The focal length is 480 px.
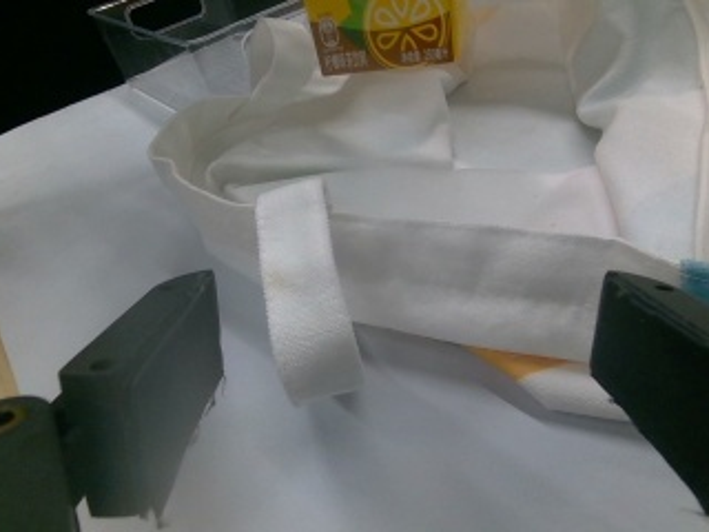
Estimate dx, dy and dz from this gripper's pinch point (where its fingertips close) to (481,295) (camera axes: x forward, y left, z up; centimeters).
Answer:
(4.7, -3.2, -0.1)

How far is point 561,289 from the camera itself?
150mm

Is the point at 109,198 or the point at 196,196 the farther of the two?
the point at 109,198

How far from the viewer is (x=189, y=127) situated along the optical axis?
24.4 cm

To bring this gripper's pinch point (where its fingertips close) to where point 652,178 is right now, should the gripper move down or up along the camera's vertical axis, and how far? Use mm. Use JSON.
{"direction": "up", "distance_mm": 44}

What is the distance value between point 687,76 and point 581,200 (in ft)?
0.261

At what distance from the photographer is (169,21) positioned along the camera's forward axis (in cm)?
51.4

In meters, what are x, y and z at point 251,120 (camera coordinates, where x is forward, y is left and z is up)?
(0.275, 0.059, 0.083)

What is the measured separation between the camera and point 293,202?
14.2 centimetres

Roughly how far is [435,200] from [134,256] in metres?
0.184

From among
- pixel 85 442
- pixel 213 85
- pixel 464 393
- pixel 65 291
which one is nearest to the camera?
pixel 85 442

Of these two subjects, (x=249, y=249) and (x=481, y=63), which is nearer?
(x=249, y=249)

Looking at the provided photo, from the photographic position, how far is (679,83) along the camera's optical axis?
0.217m

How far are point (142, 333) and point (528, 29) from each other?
0.337 m

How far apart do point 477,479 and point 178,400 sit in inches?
4.36

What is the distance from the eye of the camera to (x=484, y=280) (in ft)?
0.516

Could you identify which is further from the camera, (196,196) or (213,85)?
(213,85)

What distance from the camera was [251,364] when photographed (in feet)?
0.689

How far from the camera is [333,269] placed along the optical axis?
131mm

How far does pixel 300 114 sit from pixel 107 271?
148 millimetres

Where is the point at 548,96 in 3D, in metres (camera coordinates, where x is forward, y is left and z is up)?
(0.317, -0.129, 0.113)

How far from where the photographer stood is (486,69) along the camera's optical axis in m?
0.355

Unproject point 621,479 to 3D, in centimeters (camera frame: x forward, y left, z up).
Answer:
(14.6, -8.3, -6.6)

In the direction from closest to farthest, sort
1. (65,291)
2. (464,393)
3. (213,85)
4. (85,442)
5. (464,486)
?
(85,442), (464,486), (464,393), (65,291), (213,85)

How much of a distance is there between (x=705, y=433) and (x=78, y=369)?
0.086 metres

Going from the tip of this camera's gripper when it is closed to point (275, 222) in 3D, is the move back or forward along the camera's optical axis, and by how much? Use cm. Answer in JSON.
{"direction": "forward", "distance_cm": 2.8}

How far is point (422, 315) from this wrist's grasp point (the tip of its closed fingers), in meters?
0.059
